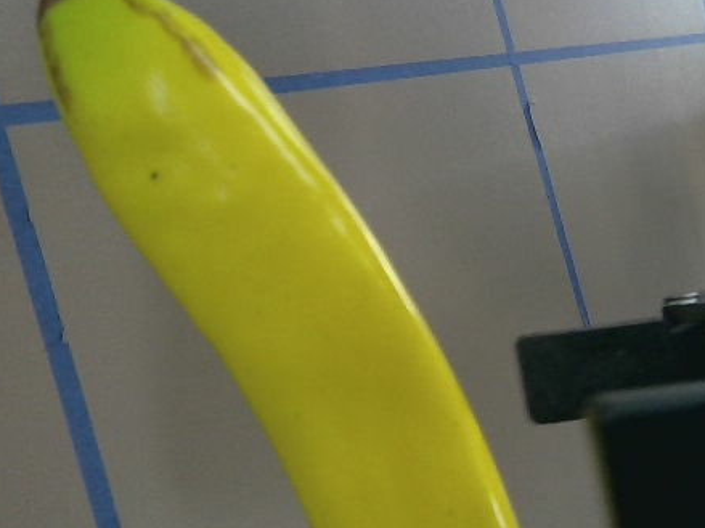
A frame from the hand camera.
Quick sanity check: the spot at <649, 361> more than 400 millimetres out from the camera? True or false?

false

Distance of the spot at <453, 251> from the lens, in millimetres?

510 millimetres

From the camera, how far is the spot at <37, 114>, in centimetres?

34.5 centimetres

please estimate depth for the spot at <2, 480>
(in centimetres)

32.0 centimetres

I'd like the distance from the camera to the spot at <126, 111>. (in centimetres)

12.2 centimetres

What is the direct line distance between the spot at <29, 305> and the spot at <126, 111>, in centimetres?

24.0 centimetres

